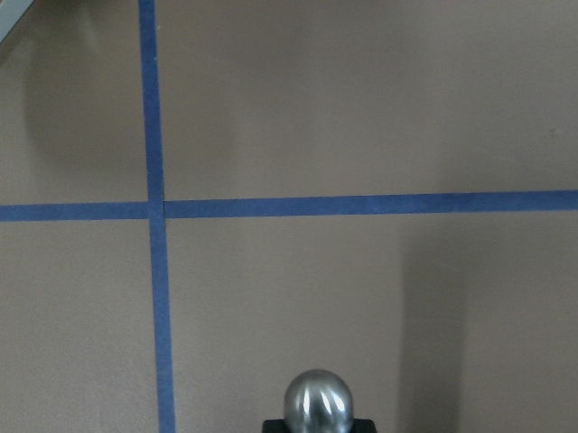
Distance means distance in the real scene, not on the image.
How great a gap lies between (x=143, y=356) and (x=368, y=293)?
133 mm

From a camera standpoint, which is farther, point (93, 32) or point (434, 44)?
point (93, 32)

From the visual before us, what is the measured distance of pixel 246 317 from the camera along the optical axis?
0.229m

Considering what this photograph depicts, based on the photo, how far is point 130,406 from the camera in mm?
243

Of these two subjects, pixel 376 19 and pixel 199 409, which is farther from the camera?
pixel 199 409

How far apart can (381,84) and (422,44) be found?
0.027m

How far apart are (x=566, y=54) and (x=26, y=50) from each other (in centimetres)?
29.1

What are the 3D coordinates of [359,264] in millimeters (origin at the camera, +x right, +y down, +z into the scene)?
(37, 24, 219)

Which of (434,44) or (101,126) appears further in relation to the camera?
(101,126)

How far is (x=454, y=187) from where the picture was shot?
210mm

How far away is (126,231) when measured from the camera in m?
0.240

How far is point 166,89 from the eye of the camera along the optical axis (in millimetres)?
233

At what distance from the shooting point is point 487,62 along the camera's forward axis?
8.07 inches

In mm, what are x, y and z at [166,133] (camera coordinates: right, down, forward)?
(-68, -48, 234)

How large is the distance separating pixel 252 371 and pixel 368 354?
6.3 cm

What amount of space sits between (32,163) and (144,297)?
0.104 meters

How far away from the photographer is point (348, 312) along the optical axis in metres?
0.221

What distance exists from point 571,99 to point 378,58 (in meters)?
0.093

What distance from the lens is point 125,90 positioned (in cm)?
23.6

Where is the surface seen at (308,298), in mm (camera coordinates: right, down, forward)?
(10, 42, 224)

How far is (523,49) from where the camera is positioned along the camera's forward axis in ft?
0.663
